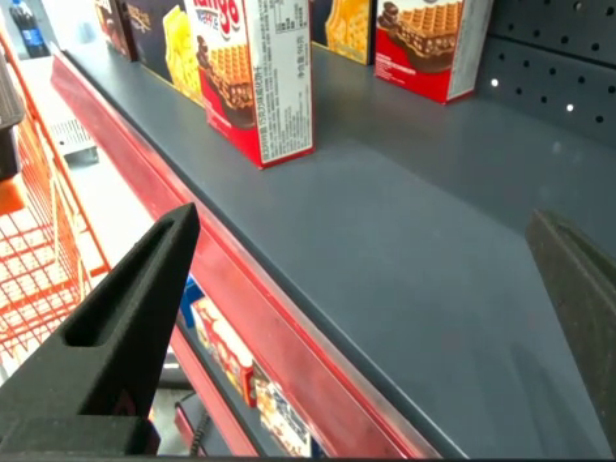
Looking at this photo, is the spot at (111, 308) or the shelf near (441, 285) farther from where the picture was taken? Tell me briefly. The shelf near (441, 285), by depth.
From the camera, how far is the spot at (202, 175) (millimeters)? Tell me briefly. Around 265 mm.
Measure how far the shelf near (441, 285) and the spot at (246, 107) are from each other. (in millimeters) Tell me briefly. About 146 mm apart.
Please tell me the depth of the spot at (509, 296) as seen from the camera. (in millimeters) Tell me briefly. Somewhere near 185 mm.
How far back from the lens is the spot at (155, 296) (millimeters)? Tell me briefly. Somewhere near 93 mm.
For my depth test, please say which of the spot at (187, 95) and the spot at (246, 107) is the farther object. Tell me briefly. That's the spot at (187, 95).
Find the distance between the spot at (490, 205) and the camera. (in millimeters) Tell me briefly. Roughly 232 mm.
